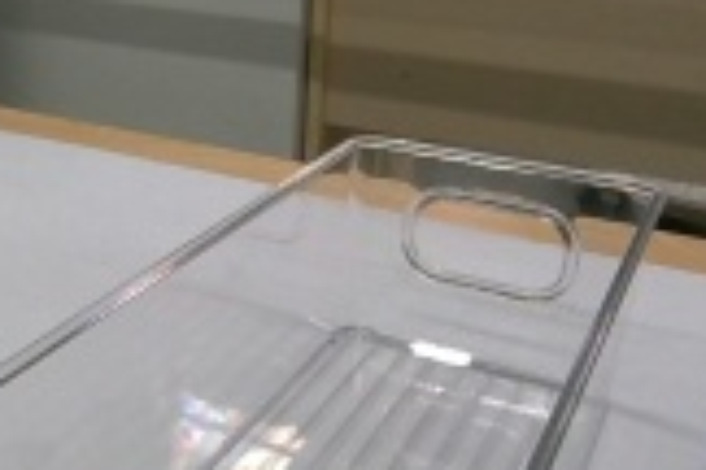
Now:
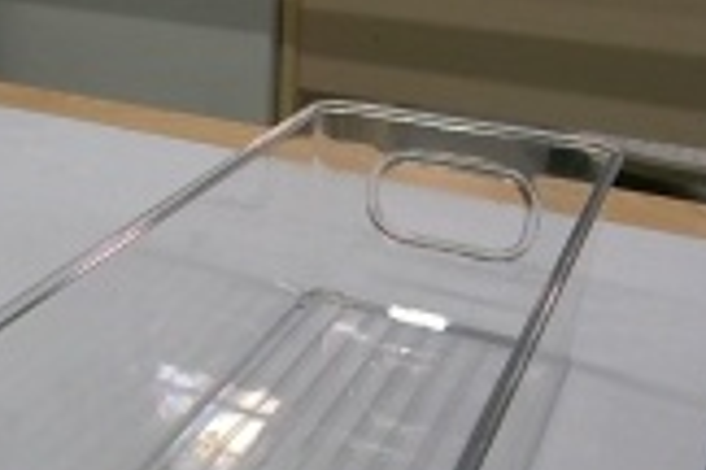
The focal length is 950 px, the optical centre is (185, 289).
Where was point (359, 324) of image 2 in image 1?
[393, 362]
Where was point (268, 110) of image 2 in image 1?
[294, 145]
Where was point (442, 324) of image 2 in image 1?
[468, 361]
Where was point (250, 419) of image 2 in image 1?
[281, 457]
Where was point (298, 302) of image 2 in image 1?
[331, 338]
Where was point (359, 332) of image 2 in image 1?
[393, 370]
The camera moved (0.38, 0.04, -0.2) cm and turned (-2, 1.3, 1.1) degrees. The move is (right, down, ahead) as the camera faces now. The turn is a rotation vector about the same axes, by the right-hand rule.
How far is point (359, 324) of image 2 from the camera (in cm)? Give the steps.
Same point in image 1: (393, 362)
Lens distortion: small
Without the rotation = (393, 362) rotated by (2, -1.3, -1.1) degrees = (371, 325)
Disparity in x = 371 - 359 = 12 px
Pixels from centre = 371 - 185 = 186 px
Depth = (focal length * move right - pixels from centre * move ahead) / disparity = (950 * 0.38 - 186 * (-0.2)) / 12 = (361 - (-37.2)) / 12 = 398.2 / 12 = 33.2 cm
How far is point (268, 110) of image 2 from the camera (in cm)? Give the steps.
Same point in image 1: (294, 145)
Lens distortion: small
Without the rotation = (294, 145) rotated by (2, -1.3, -1.1) degrees = (270, 109)
Disparity in x = 270 - 268 = 2 px, too small to triangulate
Depth by eye: about 161.6 cm
